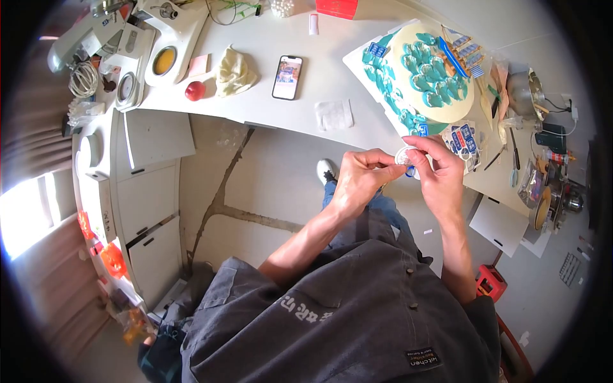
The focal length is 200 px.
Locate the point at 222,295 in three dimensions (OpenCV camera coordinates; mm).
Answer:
(-116, 161, 240)

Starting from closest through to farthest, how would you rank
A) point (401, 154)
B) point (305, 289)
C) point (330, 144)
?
point (305, 289), point (401, 154), point (330, 144)

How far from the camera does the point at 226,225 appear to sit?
1.670 meters

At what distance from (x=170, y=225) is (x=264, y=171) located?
931mm

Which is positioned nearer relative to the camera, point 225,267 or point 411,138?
point 411,138

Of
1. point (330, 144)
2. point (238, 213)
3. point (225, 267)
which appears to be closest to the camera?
point (225, 267)

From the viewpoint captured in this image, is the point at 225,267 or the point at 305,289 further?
the point at 225,267

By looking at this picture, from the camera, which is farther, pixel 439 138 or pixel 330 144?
pixel 330 144

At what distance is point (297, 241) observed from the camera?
1.056ft

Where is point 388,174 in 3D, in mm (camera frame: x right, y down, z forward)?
(127, -17, 270)

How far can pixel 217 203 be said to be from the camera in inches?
60.15

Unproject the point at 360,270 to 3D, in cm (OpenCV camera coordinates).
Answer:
(9.6, 13.6, 28.9)

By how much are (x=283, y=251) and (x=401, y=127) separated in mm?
395

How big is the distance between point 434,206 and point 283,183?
1.257 m

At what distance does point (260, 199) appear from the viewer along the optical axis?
1496 mm

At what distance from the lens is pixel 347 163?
0.955 feet

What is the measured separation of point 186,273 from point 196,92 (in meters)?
2.105

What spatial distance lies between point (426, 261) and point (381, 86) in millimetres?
490

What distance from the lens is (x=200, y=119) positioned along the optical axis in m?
1.244

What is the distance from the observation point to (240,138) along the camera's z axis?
1349mm

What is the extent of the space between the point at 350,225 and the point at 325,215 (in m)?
0.198

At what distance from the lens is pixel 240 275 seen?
291 millimetres

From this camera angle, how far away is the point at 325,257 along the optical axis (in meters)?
0.379
